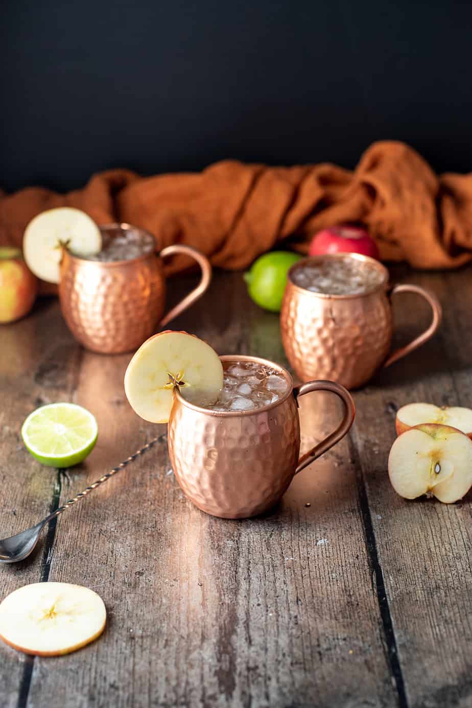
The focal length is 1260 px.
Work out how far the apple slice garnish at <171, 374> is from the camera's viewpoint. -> 86.5 cm
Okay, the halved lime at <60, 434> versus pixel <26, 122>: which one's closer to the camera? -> the halved lime at <60, 434>
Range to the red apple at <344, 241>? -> 120.2 cm
